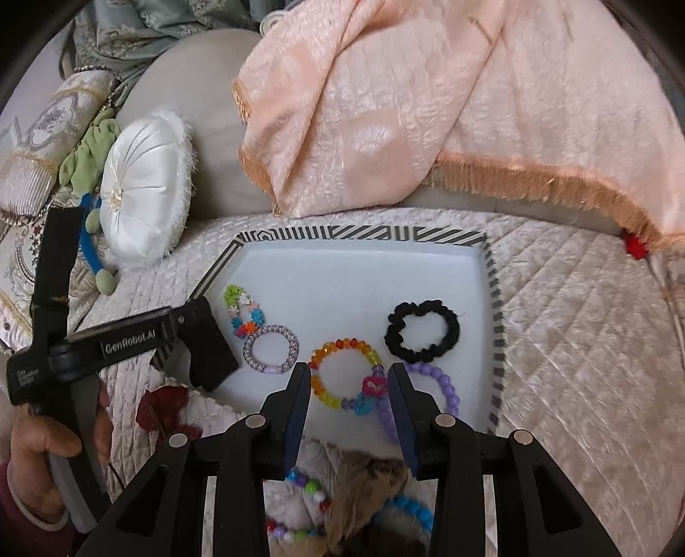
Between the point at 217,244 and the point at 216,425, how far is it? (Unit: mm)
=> About 350 millimetres.
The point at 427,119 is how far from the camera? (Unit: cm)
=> About 25.3 centimetres.
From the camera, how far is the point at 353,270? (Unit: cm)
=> About 30.1 centimetres.
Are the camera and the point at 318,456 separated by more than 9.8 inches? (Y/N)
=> N.
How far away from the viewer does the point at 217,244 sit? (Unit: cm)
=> About 45.0 centimetres.
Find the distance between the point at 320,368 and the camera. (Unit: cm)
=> About 22.9 centimetres.
